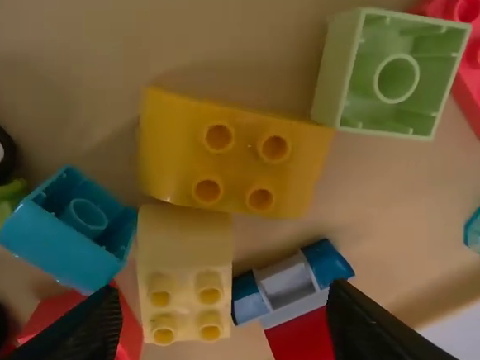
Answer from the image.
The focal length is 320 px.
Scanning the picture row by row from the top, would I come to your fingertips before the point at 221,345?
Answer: Yes.
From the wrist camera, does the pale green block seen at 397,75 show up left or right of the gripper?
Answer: Easy: right.
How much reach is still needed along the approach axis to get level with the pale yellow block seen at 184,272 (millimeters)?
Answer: Close to 15 millimeters.
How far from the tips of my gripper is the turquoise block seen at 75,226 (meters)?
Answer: approx 0.049 meters
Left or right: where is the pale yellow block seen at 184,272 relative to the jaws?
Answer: Left, judging by the image.
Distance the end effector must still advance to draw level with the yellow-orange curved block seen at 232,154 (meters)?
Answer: Still 0.021 meters.
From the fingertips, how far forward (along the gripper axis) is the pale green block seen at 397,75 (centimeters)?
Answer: 2.8 centimeters from the fingertips.
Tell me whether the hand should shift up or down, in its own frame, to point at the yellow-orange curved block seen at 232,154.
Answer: You'd move up.
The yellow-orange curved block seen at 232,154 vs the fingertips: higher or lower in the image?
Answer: In the image, the yellow-orange curved block seen at 232,154 appears higher than the fingertips.
